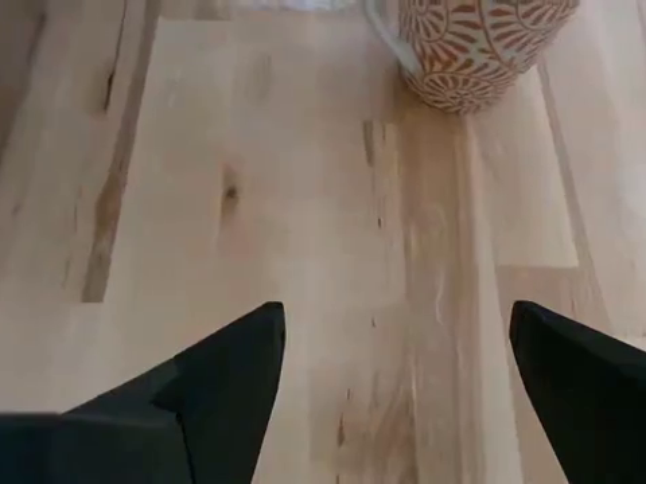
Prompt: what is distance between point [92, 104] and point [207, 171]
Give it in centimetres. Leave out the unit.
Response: 7

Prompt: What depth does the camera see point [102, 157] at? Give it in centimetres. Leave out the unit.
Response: 22

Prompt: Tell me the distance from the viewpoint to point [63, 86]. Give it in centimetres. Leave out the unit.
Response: 23

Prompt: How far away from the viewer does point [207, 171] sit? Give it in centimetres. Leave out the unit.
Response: 22

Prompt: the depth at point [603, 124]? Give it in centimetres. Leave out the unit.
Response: 23

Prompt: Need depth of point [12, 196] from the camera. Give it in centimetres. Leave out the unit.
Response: 21

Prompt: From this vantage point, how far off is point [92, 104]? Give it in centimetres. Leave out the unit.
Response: 23

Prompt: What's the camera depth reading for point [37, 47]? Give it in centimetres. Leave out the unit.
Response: 24

